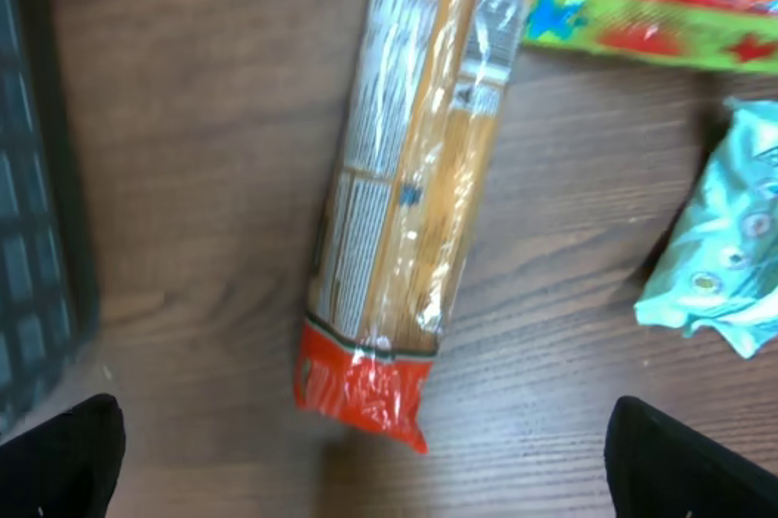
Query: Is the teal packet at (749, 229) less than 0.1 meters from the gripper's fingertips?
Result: No.
